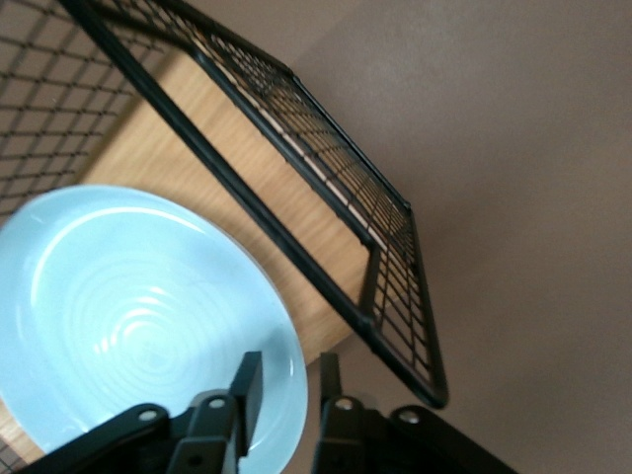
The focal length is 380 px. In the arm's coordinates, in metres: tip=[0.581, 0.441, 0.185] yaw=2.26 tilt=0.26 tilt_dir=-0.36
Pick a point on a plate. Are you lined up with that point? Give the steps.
Plate: pixel (132, 303)
Spot straight below the gripper: (300, 363)
Error right in the image: about -0.090 m
Error up in the image: about 0.020 m
Image right, in the arm's axes = (cos(yaw), sin(yaw)) = (cos(2.26), sin(2.26)) = (-0.636, 0.772)
Image up, in the arm's axes = (-sin(yaw), cos(yaw)) = (-0.772, -0.636)
Move = error right * image right + error up * image up = -0.090 * (-0.636, 0.772) + 0.020 * (-0.772, -0.636) = (0.042, -0.082) m
New position = tip + move = (0.581, 0.441) + (0.042, -0.082) = (0.623, 0.359) m
Distance to move = sqrt(0.042^2 + (-0.082)^2) = 0.092 m
Lined up (within 0.02 m)? 0.092 >= 0.02, so no
